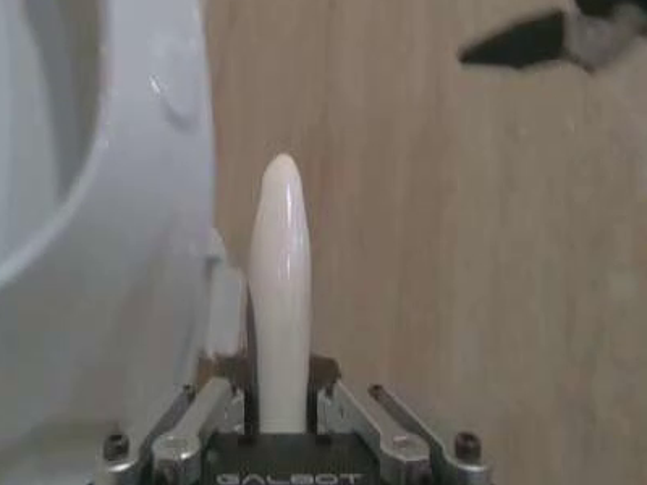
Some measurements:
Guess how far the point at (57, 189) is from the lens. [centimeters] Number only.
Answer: 34.4
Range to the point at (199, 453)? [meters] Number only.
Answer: 0.122
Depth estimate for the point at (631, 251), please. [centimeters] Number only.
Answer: 49.4
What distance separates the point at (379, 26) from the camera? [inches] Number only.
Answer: 26.4
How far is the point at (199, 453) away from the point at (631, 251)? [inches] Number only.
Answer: 18.7
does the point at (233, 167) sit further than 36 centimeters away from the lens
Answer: Yep
